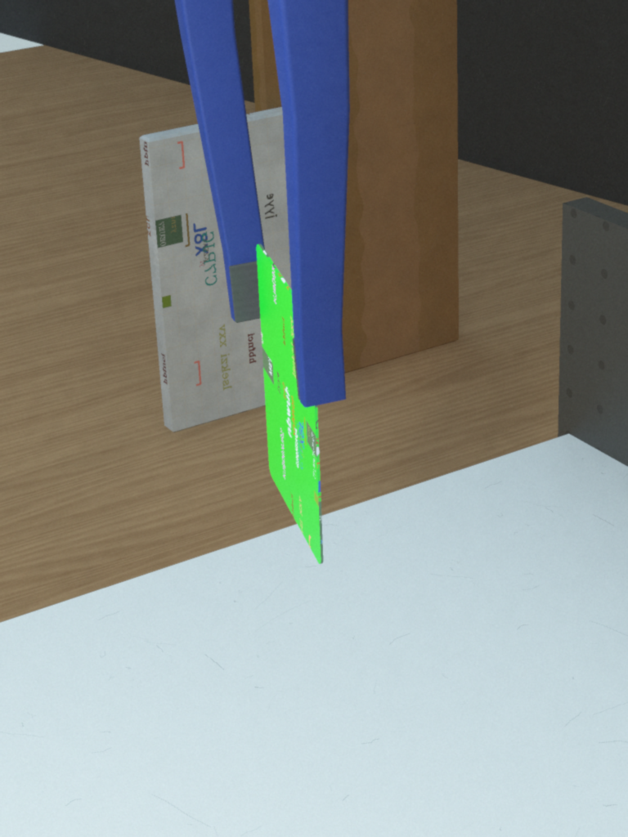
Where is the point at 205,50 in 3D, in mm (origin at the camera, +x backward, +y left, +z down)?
(-531, 33, -112)

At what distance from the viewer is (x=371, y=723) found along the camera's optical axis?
905 millimetres

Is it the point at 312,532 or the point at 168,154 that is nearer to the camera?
the point at 312,532

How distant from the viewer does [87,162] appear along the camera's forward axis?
4149 mm

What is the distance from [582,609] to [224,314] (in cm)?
181.2

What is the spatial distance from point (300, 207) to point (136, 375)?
2576mm

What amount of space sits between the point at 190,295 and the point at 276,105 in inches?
12.83

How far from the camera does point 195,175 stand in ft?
8.682

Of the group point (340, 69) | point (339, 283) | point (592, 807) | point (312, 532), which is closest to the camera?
point (340, 69)

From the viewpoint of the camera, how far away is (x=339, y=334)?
479 millimetres

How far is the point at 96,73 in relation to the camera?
490.8 centimetres

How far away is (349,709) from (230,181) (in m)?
0.443

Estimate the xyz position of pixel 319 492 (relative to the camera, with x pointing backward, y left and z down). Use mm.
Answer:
(-516, -2, 22)

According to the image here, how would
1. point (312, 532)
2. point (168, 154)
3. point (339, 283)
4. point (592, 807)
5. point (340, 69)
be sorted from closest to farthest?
point (340, 69), point (339, 283), point (312, 532), point (592, 807), point (168, 154)

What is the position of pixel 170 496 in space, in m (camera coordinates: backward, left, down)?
(-2.600, 0.214, 0.116)

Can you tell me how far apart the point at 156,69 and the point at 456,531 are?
3.941 m

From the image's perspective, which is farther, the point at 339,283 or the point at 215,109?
the point at 215,109

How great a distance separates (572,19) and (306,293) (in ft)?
10.931

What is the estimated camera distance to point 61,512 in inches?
101.10

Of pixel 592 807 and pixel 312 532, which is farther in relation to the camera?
pixel 592 807

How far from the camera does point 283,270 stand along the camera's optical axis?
2.793m

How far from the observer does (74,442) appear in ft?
9.119

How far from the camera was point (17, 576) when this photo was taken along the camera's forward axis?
7.894ft
